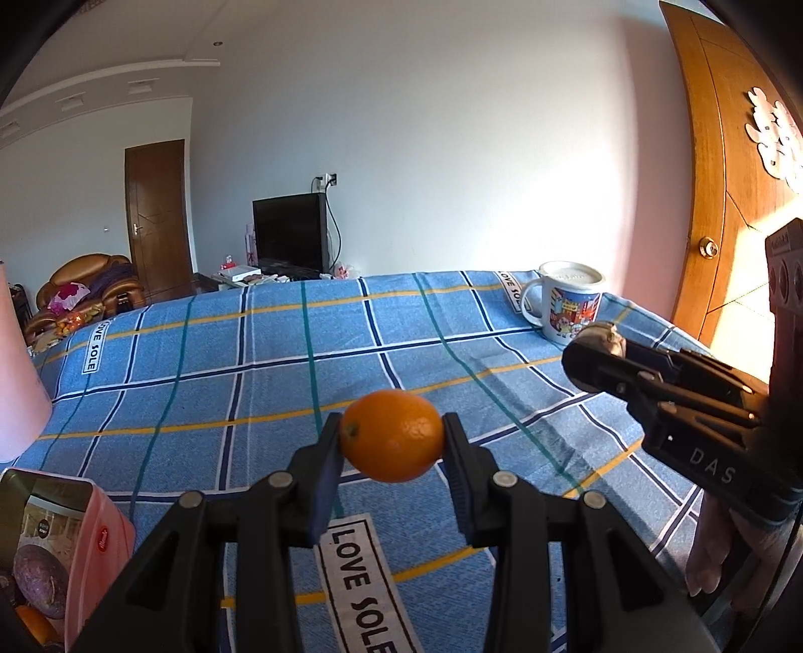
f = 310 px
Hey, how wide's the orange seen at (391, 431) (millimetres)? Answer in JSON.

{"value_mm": 36}

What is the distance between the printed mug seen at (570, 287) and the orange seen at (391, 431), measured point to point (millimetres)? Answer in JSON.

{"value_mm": 332}

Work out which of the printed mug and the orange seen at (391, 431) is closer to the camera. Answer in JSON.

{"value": "orange"}

